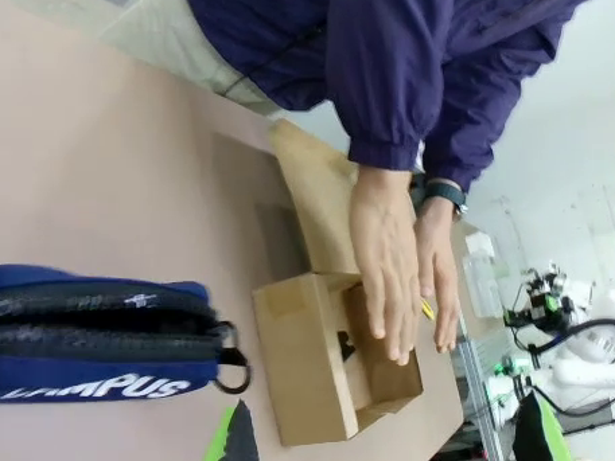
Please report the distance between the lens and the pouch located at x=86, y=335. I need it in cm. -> 25.2
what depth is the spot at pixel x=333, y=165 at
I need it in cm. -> 67.8
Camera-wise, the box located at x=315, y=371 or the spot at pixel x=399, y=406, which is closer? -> box located at x=315, y=371
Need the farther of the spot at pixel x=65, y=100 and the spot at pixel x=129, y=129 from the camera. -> spot at pixel x=129, y=129
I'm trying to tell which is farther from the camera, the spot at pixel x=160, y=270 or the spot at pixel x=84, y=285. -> spot at pixel x=160, y=270
